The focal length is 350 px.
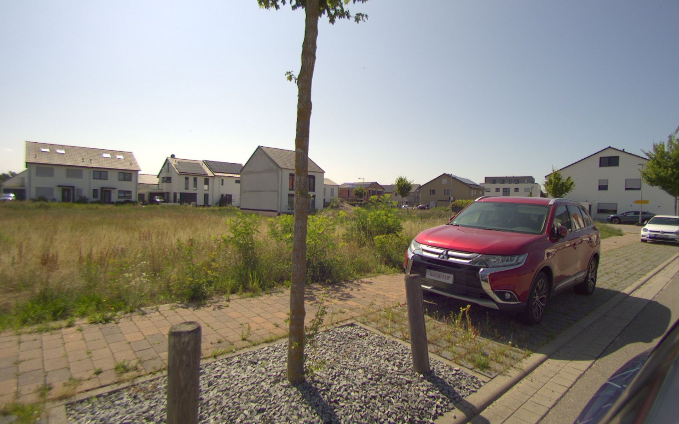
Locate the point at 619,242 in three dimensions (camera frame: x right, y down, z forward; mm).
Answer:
(13194, 1551, 16285)

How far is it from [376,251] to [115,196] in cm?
6114

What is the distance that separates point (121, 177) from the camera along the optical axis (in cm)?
5790

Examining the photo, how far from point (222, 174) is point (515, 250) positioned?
6891cm

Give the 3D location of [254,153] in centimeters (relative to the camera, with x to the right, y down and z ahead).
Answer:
(-1234, -801, 5395)

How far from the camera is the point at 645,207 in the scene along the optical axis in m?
37.2

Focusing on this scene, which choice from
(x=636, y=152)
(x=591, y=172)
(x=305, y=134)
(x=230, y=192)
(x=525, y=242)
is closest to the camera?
(x=305, y=134)

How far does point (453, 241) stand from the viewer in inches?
182

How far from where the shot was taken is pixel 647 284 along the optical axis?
7.39 m

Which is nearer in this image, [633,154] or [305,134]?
[305,134]

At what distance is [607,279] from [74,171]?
65.1 meters

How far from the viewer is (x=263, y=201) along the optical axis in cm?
5183

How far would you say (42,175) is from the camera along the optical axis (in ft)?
168

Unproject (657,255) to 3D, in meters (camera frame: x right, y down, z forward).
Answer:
(11.25, 1.61, 12.24)

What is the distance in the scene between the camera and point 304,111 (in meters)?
2.54

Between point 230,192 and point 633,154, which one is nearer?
point 633,154

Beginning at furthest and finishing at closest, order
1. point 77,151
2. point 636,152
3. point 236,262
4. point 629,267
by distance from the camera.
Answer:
point 77,151 > point 636,152 > point 629,267 > point 236,262

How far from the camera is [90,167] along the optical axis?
54366mm

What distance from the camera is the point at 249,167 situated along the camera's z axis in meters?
55.1

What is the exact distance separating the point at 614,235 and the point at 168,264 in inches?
947

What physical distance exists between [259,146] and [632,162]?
48404 millimetres

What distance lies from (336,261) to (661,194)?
50.0m
